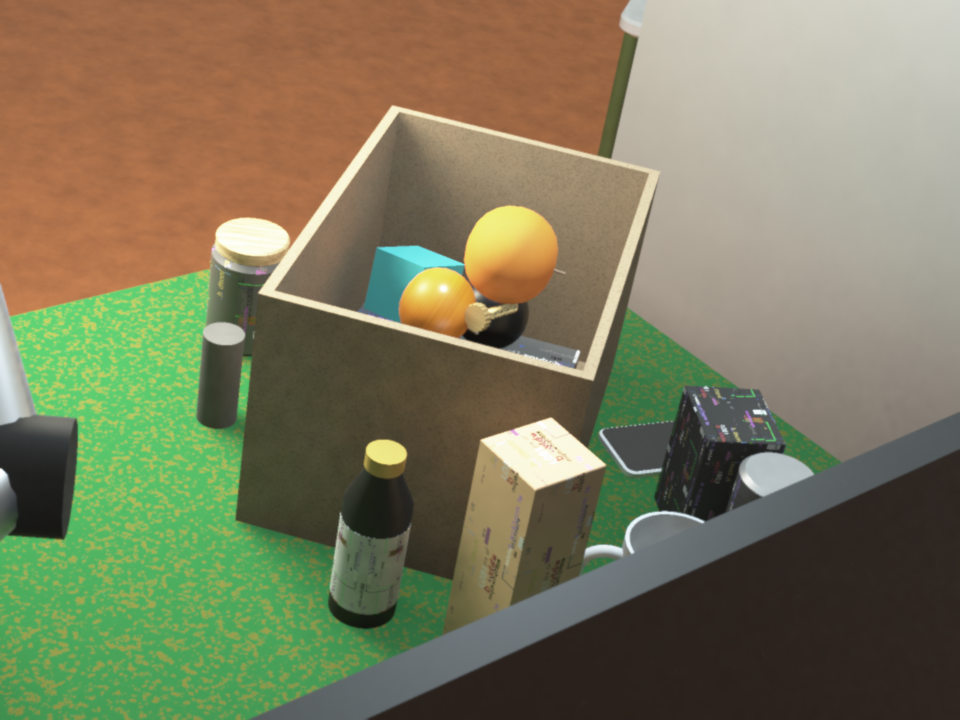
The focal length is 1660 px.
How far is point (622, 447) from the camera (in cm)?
152.7
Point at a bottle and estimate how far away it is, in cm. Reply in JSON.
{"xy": [372, 540], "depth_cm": 123.3}
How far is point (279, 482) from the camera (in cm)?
133.4
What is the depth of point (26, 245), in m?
2.942
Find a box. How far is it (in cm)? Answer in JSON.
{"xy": [713, 448], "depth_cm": 135.8}
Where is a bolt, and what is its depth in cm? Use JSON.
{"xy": [483, 314], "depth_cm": 138.9}
